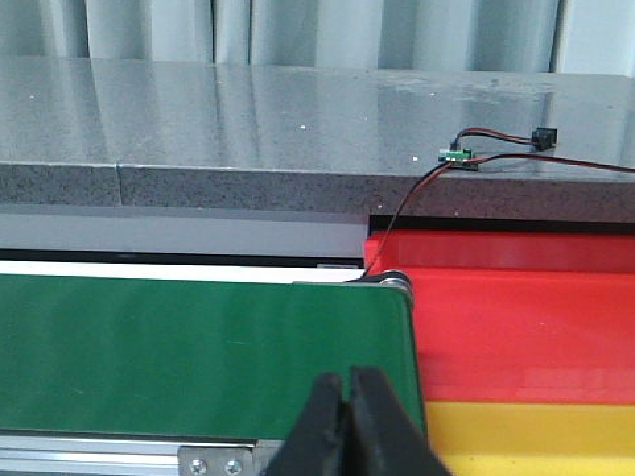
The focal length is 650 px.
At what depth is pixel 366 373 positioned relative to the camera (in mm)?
111

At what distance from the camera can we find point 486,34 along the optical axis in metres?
1.20

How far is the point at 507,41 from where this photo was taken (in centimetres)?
120.1

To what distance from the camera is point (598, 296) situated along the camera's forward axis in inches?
21.69

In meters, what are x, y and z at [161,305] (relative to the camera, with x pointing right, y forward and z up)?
(-0.094, 0.397, -0.041)

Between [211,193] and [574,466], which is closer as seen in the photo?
[574,466]

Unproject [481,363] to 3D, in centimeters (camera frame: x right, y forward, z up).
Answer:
(11.6, 45.7, -8.9)

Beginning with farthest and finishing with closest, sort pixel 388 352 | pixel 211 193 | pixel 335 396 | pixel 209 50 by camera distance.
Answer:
pixel 209 50 > pixel 211 193 > pixel 388 352 > pixel 335 396

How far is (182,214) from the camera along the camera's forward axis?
23.36 inches

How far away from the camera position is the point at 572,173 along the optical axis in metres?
0.56

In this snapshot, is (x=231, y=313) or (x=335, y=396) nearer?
(x=335, y=396)

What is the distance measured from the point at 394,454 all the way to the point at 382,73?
106.7 cm

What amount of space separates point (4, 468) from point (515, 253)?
44.1 centimetres

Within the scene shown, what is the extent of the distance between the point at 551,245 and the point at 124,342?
0.39m

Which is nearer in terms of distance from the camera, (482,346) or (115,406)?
(115,406)

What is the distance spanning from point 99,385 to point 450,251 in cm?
35.7

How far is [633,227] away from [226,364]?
41.9 cm

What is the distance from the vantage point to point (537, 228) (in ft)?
1.93

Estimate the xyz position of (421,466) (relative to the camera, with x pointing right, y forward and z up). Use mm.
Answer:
(13, 80, -28)

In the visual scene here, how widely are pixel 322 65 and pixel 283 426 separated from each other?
3.449 ft

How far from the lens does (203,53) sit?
1.20 m

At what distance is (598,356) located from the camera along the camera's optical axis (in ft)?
1.52

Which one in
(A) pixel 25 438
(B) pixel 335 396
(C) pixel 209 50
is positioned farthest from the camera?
(C) pixel 209 50
